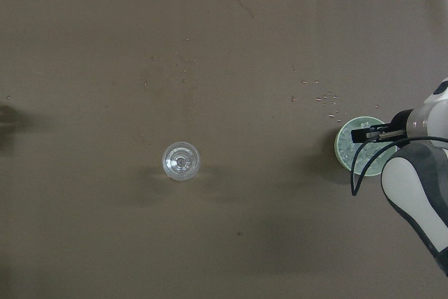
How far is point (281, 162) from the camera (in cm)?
85.1
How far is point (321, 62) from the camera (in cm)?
88.0
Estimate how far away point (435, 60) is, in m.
0.88
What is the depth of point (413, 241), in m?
0.84
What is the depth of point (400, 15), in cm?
88.9
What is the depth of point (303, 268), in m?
0.82
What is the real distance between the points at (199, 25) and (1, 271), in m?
0.74
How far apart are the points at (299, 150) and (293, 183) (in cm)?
7.8
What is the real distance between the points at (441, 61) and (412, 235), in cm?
42.9
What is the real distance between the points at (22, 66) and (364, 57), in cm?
83.8
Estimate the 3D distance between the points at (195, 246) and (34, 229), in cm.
37.6
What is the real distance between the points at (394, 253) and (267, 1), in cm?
66.8
